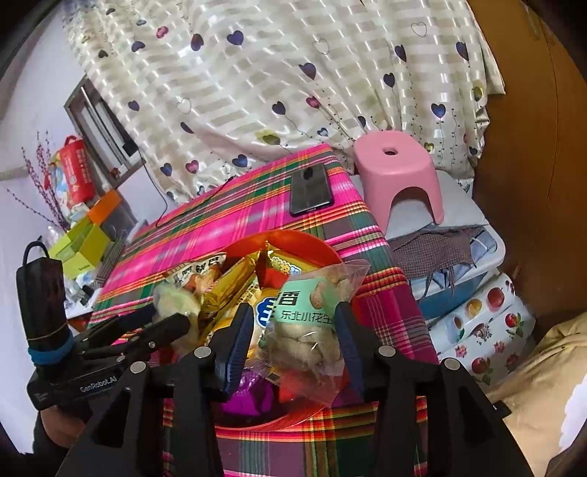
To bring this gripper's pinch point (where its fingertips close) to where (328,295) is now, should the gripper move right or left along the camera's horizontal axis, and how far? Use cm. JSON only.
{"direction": "right", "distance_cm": 2.0}

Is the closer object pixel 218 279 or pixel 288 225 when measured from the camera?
pixel 218 279

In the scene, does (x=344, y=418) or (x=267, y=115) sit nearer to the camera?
(x=344, y=418)

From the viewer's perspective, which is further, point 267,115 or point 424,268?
point 267,115

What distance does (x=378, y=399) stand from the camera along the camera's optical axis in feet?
0.207

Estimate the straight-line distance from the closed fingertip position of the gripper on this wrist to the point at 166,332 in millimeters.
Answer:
102

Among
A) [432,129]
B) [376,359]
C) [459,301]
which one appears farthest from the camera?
[459,301]

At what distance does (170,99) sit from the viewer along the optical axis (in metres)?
0.479

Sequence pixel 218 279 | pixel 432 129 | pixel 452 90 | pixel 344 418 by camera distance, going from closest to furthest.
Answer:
pixel 344 418
pixel 218 279
pixel 452 90
pixel 432 129

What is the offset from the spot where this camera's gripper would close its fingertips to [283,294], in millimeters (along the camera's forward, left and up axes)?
(15, 7, 7)

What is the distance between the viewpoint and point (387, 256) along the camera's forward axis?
242 millimetres

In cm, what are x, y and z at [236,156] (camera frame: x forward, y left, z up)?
(66.6, 18.2, 29.7)

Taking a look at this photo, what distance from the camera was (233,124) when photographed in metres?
0.566

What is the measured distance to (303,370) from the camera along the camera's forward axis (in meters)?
0.124

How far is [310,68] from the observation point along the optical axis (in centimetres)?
51.4

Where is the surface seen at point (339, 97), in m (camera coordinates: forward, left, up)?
(0.567, -0.141, 0.466)

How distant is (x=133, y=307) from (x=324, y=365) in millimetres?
445

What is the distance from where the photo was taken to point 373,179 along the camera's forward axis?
48.7 centimetres

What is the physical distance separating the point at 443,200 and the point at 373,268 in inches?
19.90

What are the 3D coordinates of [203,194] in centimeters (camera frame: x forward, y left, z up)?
(66.4, 28.4, 17.5)

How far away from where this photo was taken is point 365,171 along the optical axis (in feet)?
1.642

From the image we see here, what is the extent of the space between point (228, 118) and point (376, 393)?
69.0 centimetres

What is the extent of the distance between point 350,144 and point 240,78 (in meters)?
0.405

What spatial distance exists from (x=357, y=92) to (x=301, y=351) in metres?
0.702

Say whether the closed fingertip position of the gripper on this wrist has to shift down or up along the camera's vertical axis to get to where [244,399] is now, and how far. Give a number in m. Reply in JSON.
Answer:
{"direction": "down", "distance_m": 0.081}

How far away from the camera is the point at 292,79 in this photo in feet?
1.731
